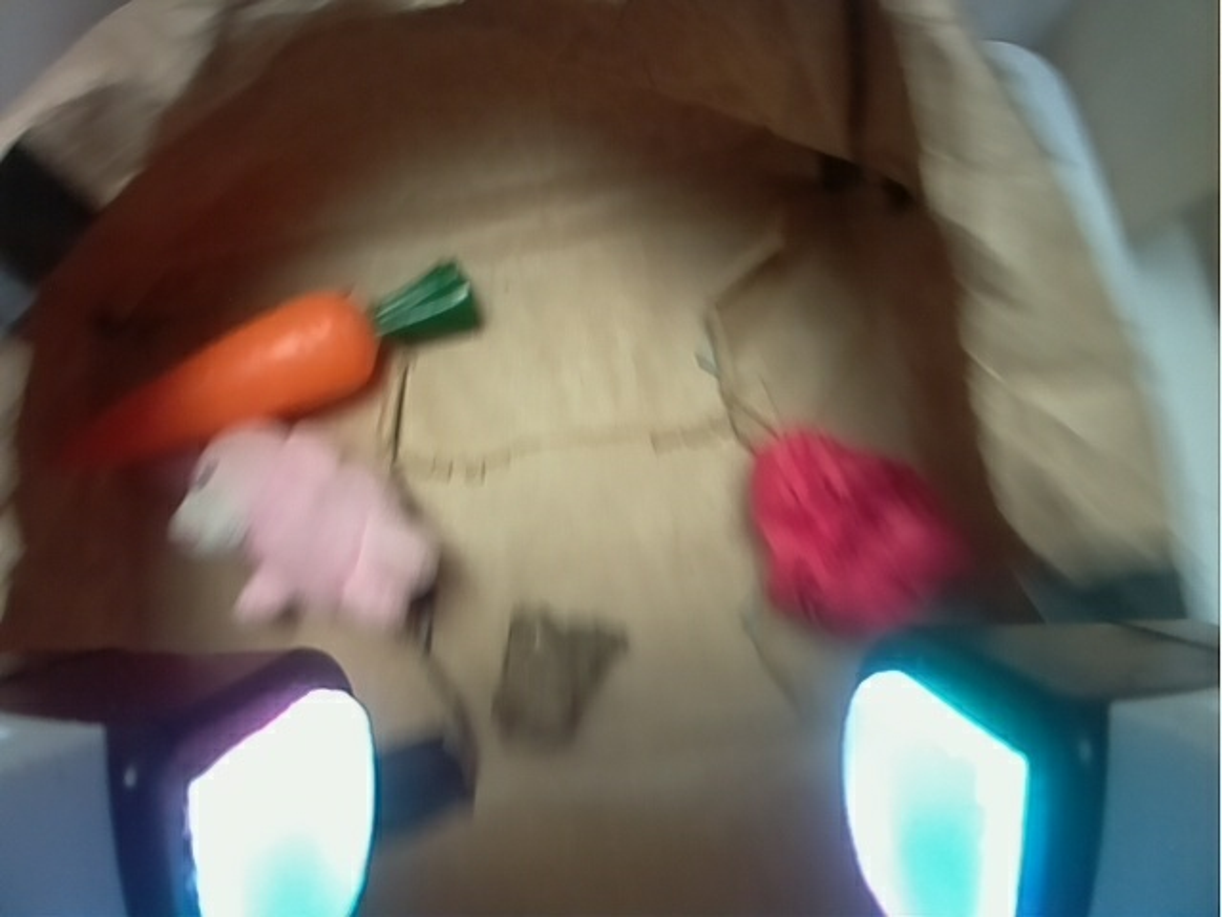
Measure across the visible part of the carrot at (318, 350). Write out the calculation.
Real size ≈ 12.1 cm
Edges: (84, 462), (467, 279)
Size in the image = √((467 − 84)² + (462 − 279)²) = 424 px
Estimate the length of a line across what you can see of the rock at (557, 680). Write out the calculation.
Real size ≈ 3.6 cm
Edges: (543, 747), (572, 617)
Size in the image = √((572 − 543)² + (747 − 617)²) = 133 px
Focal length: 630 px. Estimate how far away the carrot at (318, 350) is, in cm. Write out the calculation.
Distance from the camera = focal length × real size ÷ size in the image = 630 × 12.1 ÷ 424 = 18.0 cm
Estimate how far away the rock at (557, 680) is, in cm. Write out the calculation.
Distance from the camera = focal length × real size ÷ size in the image = 630 × 3.6 ÷ 133 = 17.1 cm
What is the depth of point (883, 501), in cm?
14.3
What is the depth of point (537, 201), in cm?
19.9
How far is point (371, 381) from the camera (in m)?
0.196
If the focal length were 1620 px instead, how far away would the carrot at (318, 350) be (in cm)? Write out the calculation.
Distance from the camera = focal length × real size ÷ size in the image = 1620 × 12.1 ÷ 424 = 46.2 cm
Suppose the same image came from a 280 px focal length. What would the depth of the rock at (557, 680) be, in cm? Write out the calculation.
Distance from the camera = focal length × real size ÷ size in the image = 280 × 3.6 ÷ 133 = 7.6 cm
